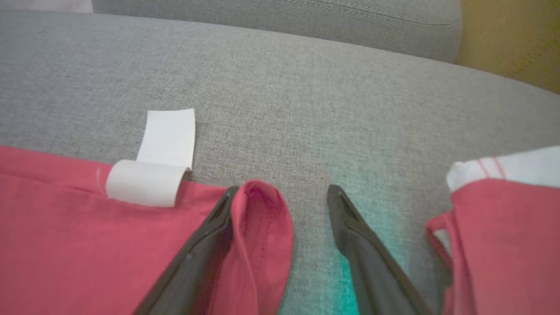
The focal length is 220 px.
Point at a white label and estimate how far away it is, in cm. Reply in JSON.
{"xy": [162, 153], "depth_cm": 10.4}
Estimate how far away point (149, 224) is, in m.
0.08
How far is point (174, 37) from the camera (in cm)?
16.0
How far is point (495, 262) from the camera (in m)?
0.06
